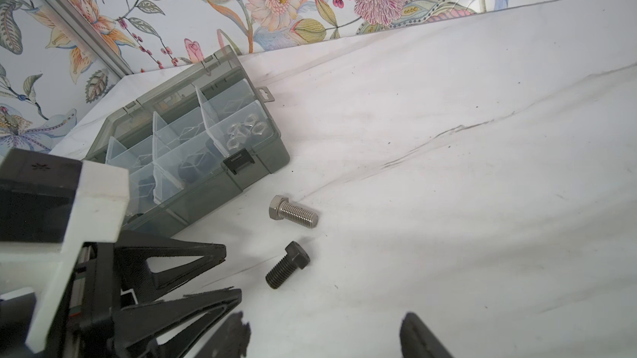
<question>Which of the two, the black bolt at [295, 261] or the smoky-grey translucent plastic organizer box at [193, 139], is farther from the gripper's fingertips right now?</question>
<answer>smoky-grey translucent plastic organizer box</answer>
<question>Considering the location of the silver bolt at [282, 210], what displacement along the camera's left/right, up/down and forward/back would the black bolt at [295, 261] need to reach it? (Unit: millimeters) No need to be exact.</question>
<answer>17 left, then 38 up, then 37 forward</answer>
